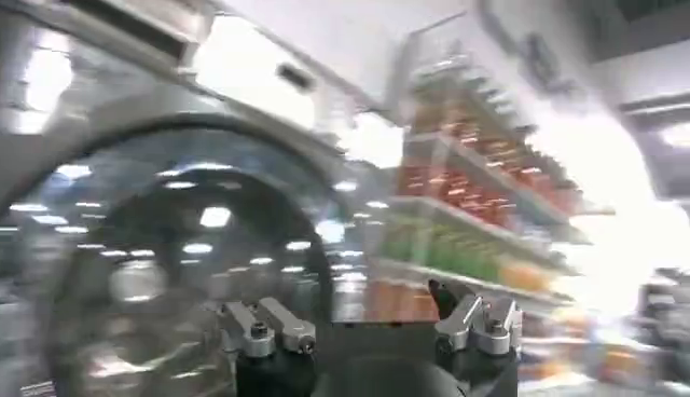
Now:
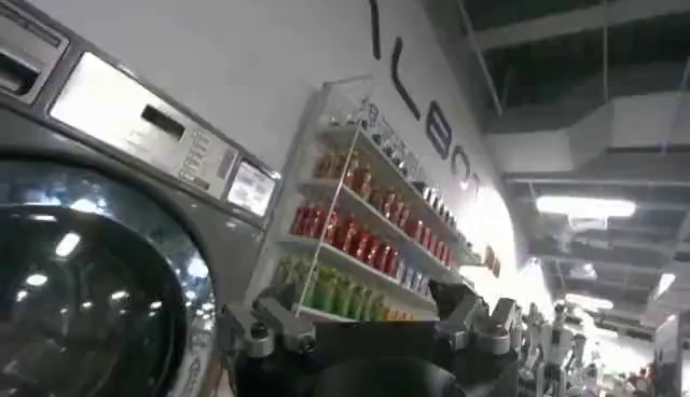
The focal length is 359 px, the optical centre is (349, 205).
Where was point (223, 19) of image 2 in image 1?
out of view
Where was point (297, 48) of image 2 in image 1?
out of view
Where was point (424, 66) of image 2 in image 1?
out of view
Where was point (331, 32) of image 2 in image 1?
out of view
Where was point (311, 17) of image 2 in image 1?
out of view
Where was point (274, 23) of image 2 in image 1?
out of view
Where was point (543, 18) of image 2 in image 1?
out of view
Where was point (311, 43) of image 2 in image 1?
out of view
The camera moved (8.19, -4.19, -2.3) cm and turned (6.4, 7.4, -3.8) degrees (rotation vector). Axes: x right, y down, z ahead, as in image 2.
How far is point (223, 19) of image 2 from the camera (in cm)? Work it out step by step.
Match in image 1: out of view, so can't triangulate
Estimated depth ~ 161.3 cm
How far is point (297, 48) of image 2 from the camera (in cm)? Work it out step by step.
Match in image 1: out of view, so can't triangulate
Estimated depth ~ 199.1 cm
